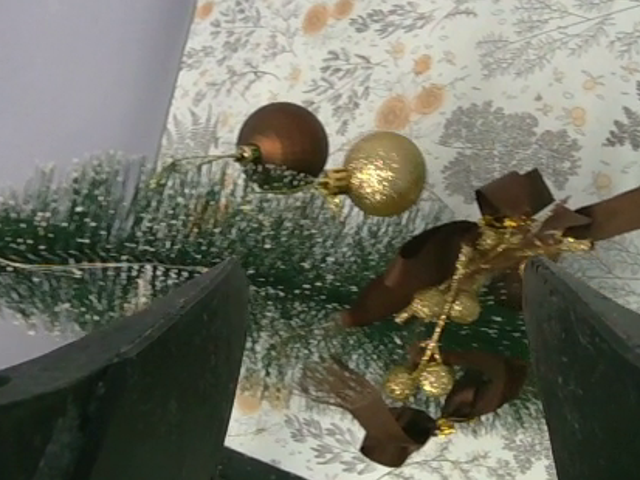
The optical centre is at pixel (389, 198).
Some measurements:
Give the position of the copper ball ornament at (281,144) in the camera frame (x right, y down, z forward), in millimetres. (-47, -24, 268)
